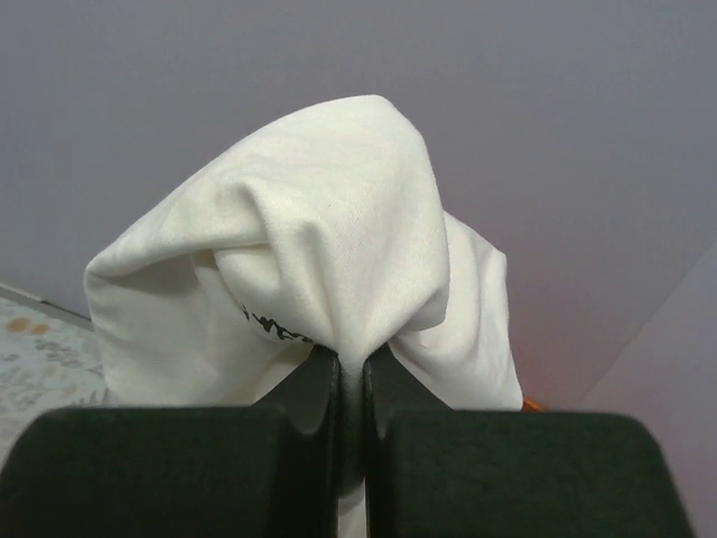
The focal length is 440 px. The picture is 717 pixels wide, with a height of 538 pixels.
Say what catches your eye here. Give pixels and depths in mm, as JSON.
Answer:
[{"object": "white t-shirt", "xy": [326, 270], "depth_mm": 106}]

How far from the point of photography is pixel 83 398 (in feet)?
2.272

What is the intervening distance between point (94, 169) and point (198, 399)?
576 mm

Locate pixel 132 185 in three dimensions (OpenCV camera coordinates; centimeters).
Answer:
(-31.2, -12.2, 60.4)

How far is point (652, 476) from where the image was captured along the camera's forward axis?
0.031 meters

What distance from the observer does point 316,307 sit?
0.350ft

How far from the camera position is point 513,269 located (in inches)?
19.47

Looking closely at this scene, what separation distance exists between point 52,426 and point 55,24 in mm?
650

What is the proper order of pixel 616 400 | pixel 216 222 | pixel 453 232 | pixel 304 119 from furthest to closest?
1. pixel 616 400
2. pixel 453 232
3. pixel 304 119
4. pixel 216 222

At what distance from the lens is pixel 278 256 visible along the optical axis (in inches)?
4.22

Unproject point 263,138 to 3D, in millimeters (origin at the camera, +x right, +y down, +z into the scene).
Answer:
(-29, -42, 136)

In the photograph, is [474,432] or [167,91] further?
[167,91]

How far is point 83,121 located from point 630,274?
68.3 cm

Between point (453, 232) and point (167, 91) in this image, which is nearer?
point (453, 232)

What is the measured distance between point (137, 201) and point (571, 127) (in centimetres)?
55.4

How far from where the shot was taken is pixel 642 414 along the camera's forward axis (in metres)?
0.437

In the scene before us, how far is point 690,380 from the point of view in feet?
1.251

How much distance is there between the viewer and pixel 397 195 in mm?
130
